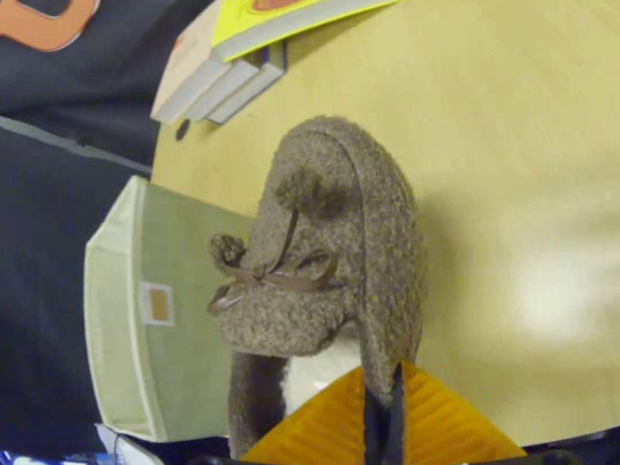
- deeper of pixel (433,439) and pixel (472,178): pixel (472,178)
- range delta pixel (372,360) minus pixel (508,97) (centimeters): -15
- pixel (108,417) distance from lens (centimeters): 36
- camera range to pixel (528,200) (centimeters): 25
